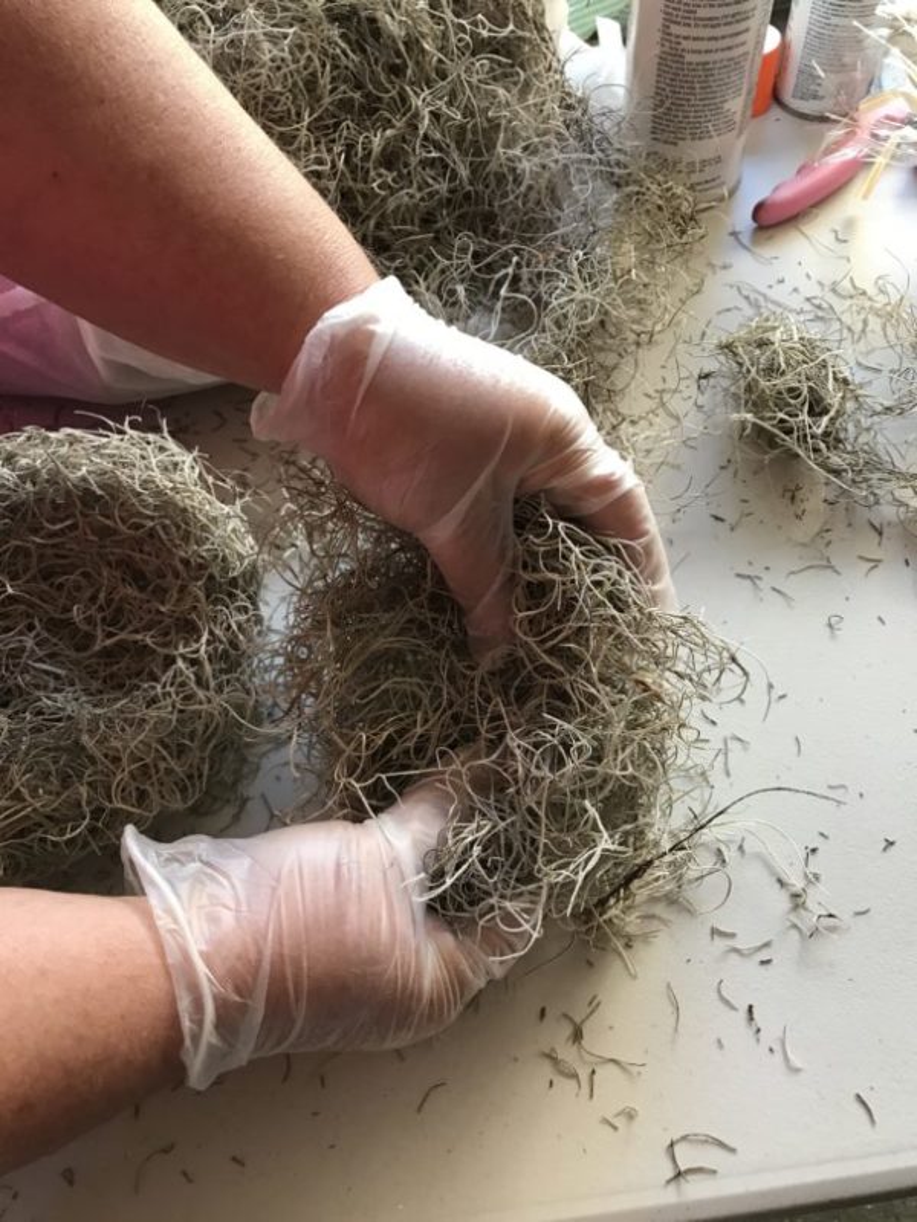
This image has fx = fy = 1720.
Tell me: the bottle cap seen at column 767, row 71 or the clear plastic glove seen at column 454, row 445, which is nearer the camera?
The clear plastic glove.

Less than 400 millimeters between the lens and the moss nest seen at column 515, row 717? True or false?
False.

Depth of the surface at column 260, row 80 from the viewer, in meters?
Roughly 0.742 meters.

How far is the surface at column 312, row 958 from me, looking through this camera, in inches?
Roughly 23.2 inches.

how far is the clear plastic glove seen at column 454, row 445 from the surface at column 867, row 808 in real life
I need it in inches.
Roughly 8.7 inches.

